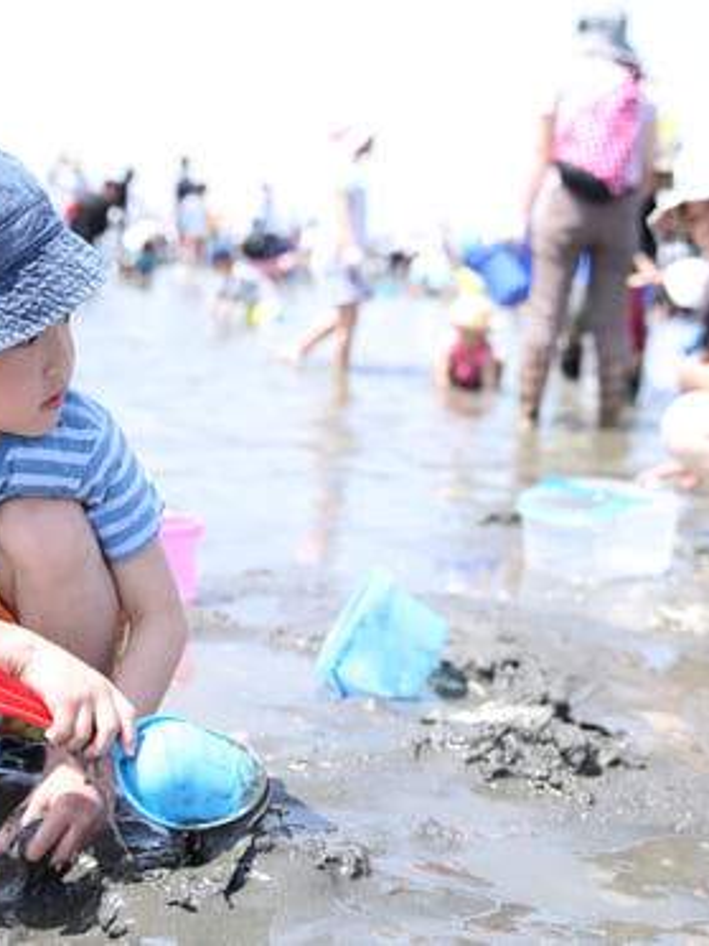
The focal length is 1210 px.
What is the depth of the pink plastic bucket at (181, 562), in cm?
276.8
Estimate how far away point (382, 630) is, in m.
2.406
